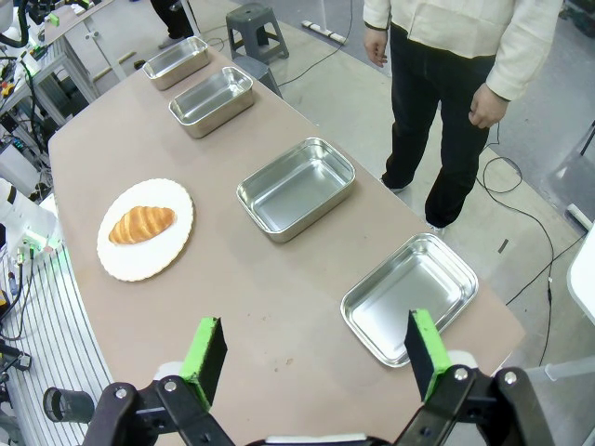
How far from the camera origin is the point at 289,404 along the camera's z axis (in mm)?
443

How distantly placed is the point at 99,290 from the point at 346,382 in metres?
0.489

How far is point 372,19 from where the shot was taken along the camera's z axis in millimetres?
811

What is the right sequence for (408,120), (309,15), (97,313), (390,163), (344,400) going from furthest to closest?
1. (309,15)
2. (390,163)
3. (408,120)
4. (97,313)
5. (344,400)

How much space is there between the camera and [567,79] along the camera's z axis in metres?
1.850

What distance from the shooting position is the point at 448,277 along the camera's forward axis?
0.483 meters

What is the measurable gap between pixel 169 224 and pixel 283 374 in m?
0.340

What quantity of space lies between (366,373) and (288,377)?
0.375 feet

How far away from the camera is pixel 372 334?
1.558 feet

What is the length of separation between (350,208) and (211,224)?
25.3cm

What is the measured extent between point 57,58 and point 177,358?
2023mm

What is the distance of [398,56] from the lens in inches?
33.82

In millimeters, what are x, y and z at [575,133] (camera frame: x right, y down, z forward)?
(1832, -639, 1610)

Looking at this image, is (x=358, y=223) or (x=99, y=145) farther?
(x=99, y=145)

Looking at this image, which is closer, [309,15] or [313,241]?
[313,241]

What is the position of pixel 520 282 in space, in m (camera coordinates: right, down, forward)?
(1.023, 0.241, 1.301)

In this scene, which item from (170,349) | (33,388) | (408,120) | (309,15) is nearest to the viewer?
(170,349)

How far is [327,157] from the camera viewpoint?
59.3 cm

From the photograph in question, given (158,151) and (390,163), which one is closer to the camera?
(158,151)

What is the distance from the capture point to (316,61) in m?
2.212

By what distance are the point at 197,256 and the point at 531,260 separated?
4.930ft

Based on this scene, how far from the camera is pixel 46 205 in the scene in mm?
908

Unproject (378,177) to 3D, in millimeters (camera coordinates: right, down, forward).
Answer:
(416, -272, 1683)
